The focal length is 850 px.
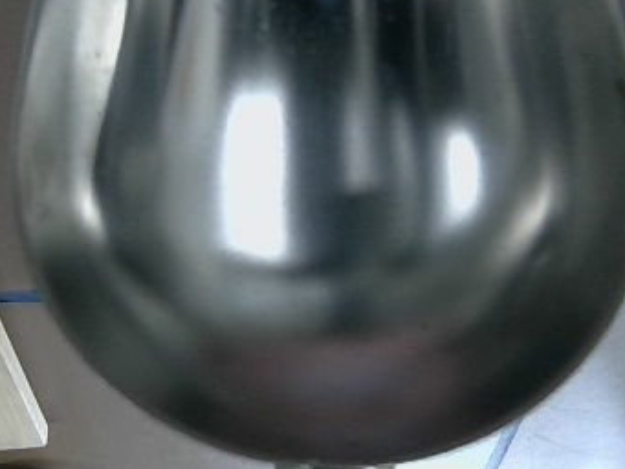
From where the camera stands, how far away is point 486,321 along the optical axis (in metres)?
0.107

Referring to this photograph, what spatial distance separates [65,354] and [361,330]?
0.438 meters

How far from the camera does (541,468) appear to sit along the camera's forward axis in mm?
700

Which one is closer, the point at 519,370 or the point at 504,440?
the point at 519,370

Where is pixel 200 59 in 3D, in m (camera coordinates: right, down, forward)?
(-0.013, -0.021, 0.101)

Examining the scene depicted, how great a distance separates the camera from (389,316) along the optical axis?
10.3 cm

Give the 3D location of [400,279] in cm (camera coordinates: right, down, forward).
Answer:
(1.1, 0.5, 10.2)

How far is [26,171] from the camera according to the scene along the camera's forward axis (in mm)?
121

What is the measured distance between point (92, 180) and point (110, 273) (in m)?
0.012

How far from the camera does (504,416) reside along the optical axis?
117mm

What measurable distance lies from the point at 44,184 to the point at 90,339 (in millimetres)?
22

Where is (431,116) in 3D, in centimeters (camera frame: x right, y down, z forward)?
(1.4, -1.4, 10.1)

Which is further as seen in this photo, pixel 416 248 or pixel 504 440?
pixel 504 440

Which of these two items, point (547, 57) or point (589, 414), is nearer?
point (547, 57)

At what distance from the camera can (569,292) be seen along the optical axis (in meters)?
0.111

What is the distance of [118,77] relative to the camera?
10.6 cm

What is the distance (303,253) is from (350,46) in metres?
0.024

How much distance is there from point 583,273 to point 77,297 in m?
0.067

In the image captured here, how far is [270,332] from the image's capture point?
0.338ft

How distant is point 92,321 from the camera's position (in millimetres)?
114

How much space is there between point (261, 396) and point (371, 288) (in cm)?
2.0
